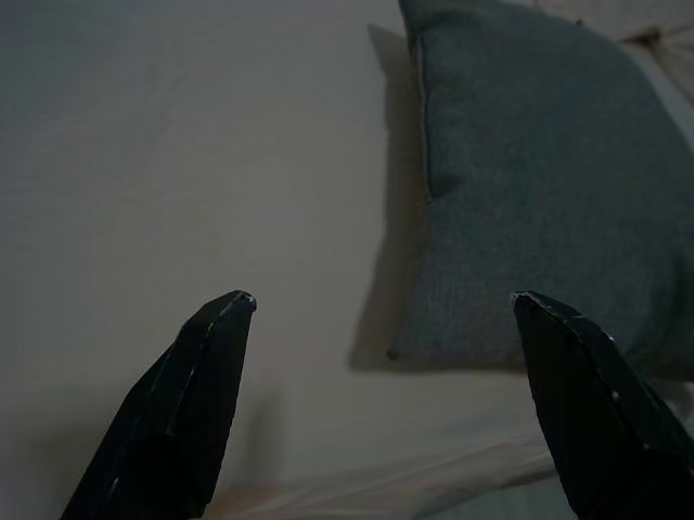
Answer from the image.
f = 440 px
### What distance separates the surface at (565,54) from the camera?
38.3 centimeters

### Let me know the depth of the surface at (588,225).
28.5 centimeters

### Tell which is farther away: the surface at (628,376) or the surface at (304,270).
the surface at (304,270)

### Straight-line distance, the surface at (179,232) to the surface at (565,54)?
35.7 centimeters

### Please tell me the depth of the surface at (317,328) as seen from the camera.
30.8 centimeters

